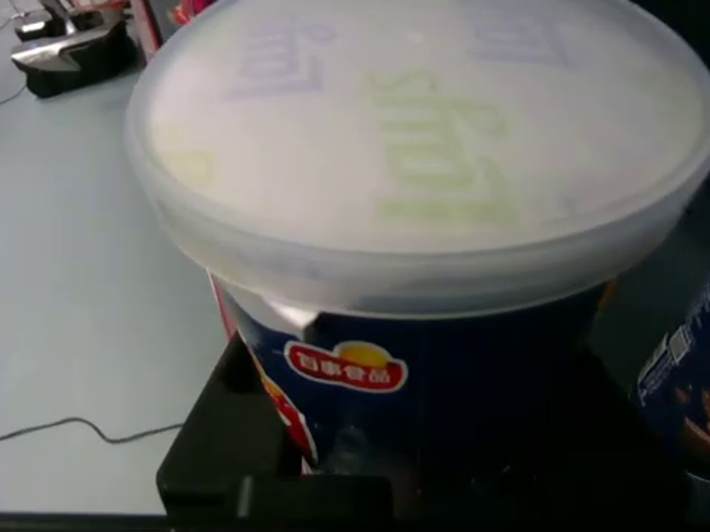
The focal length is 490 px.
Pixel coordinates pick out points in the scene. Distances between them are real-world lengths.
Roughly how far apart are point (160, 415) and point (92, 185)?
40.19 inches

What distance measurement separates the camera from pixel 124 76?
2320mm

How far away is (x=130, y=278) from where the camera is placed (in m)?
1.513

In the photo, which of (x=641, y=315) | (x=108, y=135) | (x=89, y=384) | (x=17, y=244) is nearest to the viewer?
(x=641, y=315)

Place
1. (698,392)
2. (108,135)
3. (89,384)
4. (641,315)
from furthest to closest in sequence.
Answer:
(108,135)
(89,384)
(641,315)
(698,392)

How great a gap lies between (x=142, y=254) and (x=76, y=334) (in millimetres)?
317

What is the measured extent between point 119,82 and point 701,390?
2.617 meters

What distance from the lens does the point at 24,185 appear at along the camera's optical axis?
184.8 cm

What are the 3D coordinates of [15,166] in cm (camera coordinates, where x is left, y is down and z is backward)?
(137.2, -40.3, -193.2)

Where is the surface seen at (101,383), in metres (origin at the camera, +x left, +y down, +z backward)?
(0.688, 0.319, -1.300)

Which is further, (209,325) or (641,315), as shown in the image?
(209,325)

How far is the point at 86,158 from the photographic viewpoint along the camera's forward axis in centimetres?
191.4

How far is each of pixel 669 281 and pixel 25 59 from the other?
107.17 inches

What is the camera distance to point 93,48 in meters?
2.335

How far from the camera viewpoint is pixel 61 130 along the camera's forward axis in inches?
81.30

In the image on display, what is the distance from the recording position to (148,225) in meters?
1.649

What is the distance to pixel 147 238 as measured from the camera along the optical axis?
1.612 m

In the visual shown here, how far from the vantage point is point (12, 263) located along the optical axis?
158.9 cm

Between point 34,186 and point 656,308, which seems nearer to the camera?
point 656,308

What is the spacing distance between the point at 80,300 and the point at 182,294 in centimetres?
31.7

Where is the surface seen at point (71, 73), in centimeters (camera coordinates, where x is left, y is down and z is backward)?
(130.8, -89.1, -220.8)

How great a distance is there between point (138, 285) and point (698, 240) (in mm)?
1482

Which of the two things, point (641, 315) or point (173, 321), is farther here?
point (173, 321)
